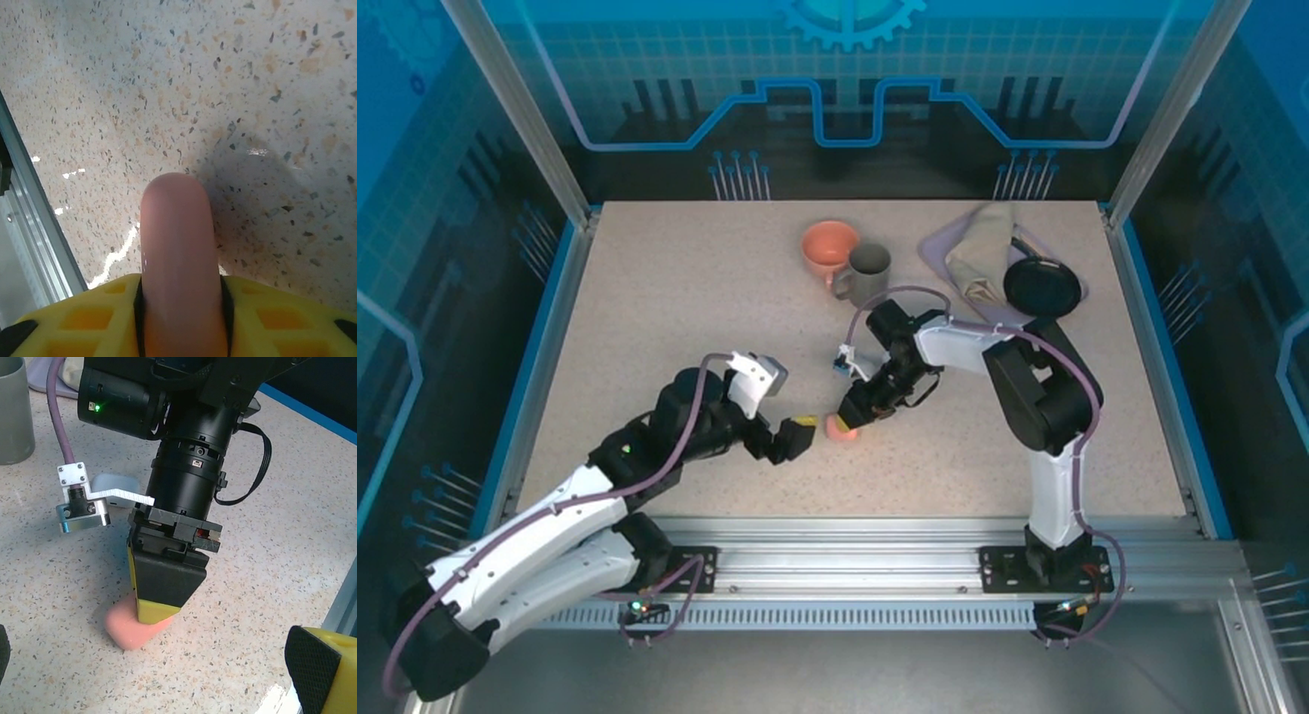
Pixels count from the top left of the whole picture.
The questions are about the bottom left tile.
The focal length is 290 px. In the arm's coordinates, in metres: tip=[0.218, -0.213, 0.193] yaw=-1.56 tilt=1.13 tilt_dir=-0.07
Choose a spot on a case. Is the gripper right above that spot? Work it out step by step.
Case: pixel (126, 628)
Spot straight below the gripper: (107, 709)
Error right in the picture: about 0.009 m
Error up in the picture: about 0.057 m
Picture right, in the arm's axes = (cos(yaw), sin(yaw)) = (cos(-1.56), sin(-1.56)) = (0.011, -1.000)
Picture up, in the arm's axes = (-sin(yaw), cos(yaw)) = (1.000, 0.011)
Move = error right * picture right + error up * picture up = 0.009 * (0.011, -1.000) + 0.057 * (1.000, 0.011) = (0.057, -0.008) m
Target = tip + move = (0.218, -0.213) + (0.057, -0.008) = (0.275, -0.221) m
Length of the move = sqrt(0.057^2 + (-0.008)^2) = 0.058 m
Lined up (within 0.02 m)? 0.058 >= 0.02, so no
